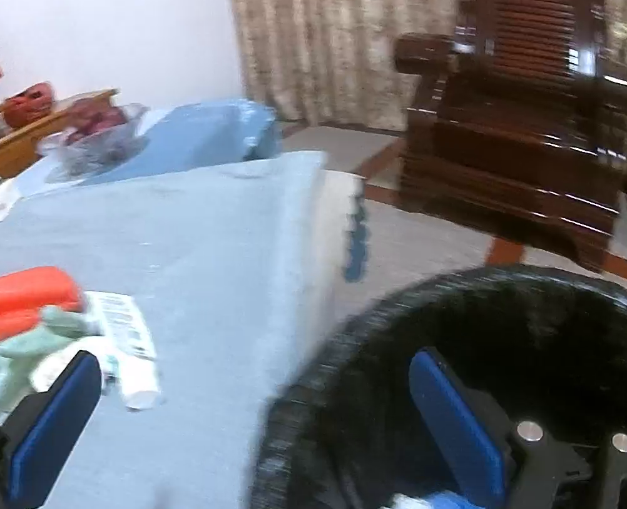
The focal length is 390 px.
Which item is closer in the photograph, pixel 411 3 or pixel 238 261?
pixel 238 261

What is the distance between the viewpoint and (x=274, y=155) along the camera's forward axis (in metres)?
1.14

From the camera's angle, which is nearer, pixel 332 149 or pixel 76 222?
pixel 76 222

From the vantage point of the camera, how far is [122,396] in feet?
0.83

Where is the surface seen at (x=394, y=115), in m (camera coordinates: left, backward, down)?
(-0.490, -2.108, -0.795)

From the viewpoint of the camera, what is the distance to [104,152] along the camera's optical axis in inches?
26.45

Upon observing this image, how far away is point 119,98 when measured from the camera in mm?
1744

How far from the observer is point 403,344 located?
0.27 metres

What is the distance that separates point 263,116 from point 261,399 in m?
0.94

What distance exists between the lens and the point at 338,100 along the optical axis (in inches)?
87.63

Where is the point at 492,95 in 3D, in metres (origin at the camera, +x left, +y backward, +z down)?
(-0.794, -1.432, -0.662)

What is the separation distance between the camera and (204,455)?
0.693 feet

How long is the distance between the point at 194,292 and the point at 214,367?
98 mm

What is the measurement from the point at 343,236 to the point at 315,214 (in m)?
0.06

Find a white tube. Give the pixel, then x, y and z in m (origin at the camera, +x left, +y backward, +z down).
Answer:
(130, 354), at (0.135, -0.258, 0.077)

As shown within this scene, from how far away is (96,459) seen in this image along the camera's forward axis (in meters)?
0.20

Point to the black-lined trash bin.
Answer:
(568, 316)

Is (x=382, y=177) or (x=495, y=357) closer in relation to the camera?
(x=495, y=357)

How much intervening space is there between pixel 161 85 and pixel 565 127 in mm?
2039
